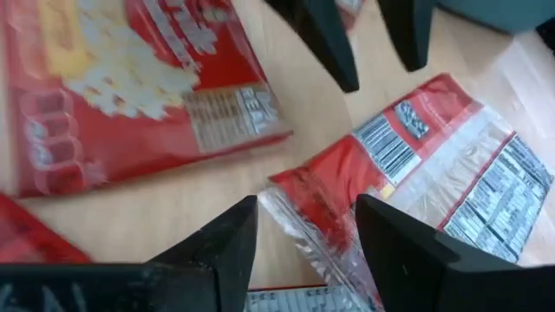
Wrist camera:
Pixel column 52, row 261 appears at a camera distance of 8.4 centimetres.
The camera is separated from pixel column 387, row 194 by 13.0 centimetres.
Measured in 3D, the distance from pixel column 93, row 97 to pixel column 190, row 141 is 4.0 centimetres.
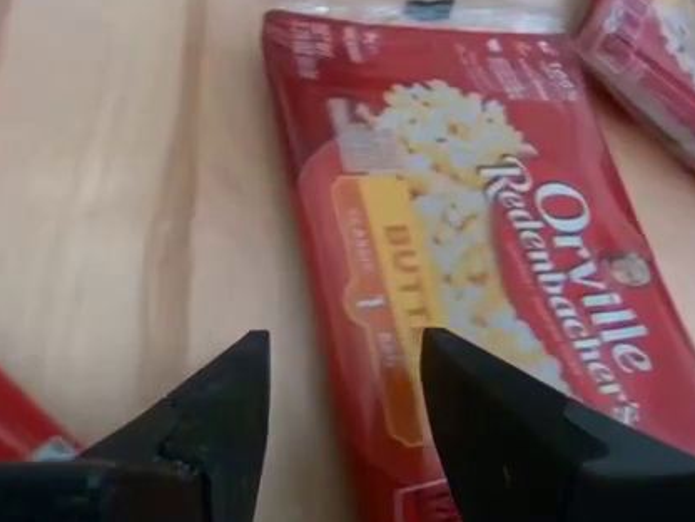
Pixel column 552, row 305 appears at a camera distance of 13.6 centimetres.
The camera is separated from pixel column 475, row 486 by 8.4 centimetres.
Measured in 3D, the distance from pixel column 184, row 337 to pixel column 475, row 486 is 6.1 centimetres.
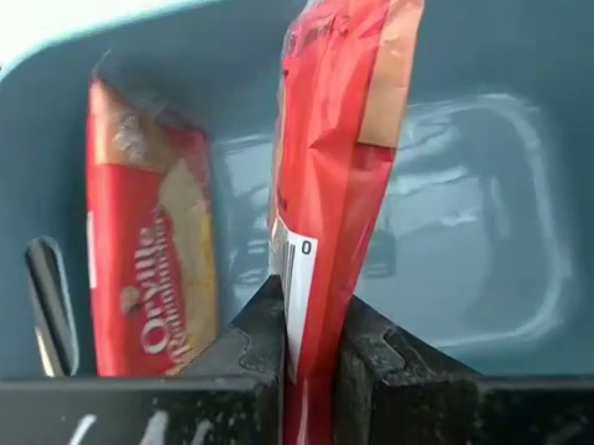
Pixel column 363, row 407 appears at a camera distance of 6.5 centimetres.
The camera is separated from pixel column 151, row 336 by 15.6 centimetres.
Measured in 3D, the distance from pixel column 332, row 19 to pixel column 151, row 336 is 13.7 centimetres.
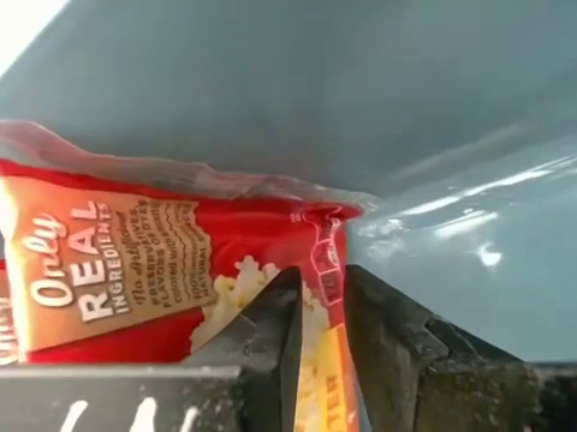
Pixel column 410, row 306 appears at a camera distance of 7.8 centimetres.
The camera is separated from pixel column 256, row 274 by 10.9 centimetres.
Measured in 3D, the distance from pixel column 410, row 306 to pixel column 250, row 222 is 5.1 centimetres.
